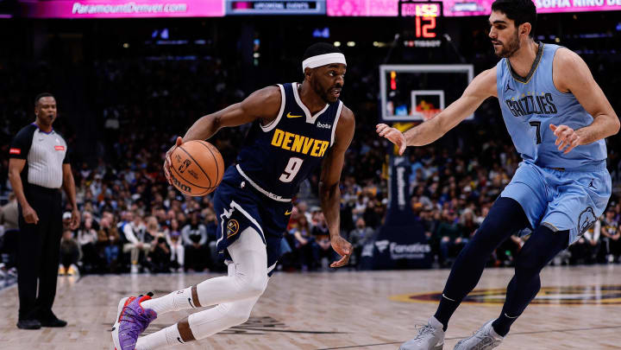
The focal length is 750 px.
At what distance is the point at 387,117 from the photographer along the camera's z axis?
13422 millimetres

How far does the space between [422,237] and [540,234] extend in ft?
35.6

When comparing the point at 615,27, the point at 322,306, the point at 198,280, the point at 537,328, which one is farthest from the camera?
the point at 615,27

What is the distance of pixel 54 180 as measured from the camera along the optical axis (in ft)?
21.5

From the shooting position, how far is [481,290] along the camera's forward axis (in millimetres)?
9641

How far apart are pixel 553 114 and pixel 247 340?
2753mm

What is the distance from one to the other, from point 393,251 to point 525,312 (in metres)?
7.38

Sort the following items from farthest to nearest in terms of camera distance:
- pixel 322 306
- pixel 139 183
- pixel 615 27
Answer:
pixel 615 27
pixel 139 183
pixel 322 306

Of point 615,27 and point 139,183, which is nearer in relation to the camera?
point 139,183

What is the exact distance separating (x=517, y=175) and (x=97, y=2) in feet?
63.5

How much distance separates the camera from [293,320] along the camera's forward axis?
679 cm

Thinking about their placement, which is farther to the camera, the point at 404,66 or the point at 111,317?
the point at 404,66

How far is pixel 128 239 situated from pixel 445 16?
1351cm

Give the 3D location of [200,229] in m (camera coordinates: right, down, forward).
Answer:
(-2.13, 1.05, 14.59)

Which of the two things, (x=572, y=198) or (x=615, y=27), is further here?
(x=615, y=27)

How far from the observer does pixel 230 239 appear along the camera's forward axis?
4.28m

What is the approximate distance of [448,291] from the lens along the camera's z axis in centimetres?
408

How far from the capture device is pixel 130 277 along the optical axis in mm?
12984

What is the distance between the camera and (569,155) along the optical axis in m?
3.99

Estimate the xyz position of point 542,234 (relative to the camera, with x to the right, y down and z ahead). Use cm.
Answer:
(118, 30, 384)

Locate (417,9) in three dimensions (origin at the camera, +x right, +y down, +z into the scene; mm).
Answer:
(1941, -2993, 13641)

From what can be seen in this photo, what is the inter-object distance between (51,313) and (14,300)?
2.58m

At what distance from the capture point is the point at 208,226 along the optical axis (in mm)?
14664
